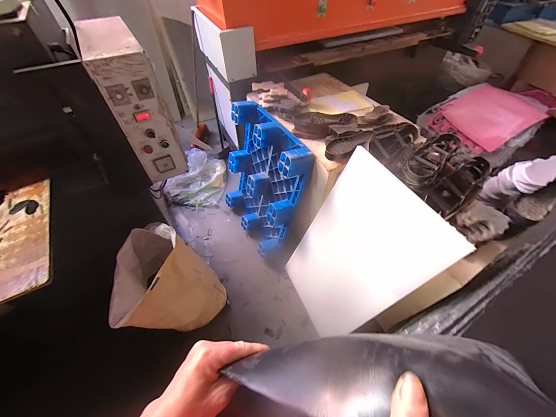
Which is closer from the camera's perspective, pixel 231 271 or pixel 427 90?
pixel 231 271

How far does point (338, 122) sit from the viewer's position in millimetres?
1141

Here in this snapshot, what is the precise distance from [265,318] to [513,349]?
1052mm

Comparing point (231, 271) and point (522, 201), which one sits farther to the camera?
point (231, 271)

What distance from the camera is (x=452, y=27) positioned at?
194.2cm

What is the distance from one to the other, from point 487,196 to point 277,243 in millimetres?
1054

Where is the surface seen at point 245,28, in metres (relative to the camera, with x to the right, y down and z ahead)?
(-0.181, -1.013, 1.328)

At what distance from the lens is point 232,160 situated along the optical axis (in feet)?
5.088

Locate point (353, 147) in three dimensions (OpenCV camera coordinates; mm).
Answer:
(324, -261, 1012)

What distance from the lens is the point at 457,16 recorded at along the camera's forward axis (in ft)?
6.204

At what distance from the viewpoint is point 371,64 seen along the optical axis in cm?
183.7

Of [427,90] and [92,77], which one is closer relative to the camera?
[92,77]

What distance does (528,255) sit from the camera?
2.304 feet

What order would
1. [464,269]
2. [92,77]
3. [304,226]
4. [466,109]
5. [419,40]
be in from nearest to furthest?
[92,77] → [464,269] → [304,226] → [419,40] → [466,109]

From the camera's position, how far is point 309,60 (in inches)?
61.05

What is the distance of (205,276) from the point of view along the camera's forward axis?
1.169 meters

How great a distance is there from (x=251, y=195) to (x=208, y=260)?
0.526 meters

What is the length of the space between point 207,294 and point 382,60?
2059mm

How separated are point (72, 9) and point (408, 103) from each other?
8.665ft

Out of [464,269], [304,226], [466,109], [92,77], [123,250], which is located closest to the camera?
[92,77]

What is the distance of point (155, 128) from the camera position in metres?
0.838

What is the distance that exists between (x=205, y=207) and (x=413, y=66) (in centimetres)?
202.6

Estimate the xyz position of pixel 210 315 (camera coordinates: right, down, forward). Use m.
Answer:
(-0.358, 0.566, 1.250)
